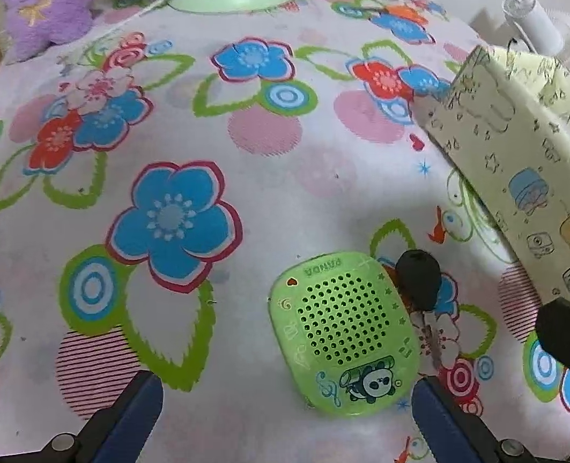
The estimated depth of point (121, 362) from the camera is 16 centimetres.
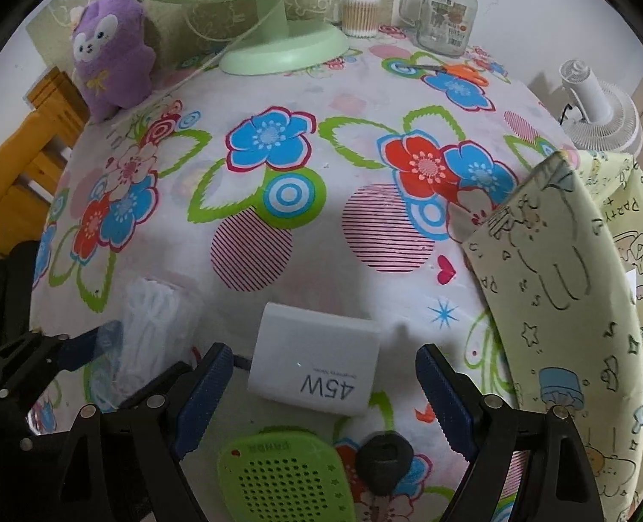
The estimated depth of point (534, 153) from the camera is 19 centimetres.
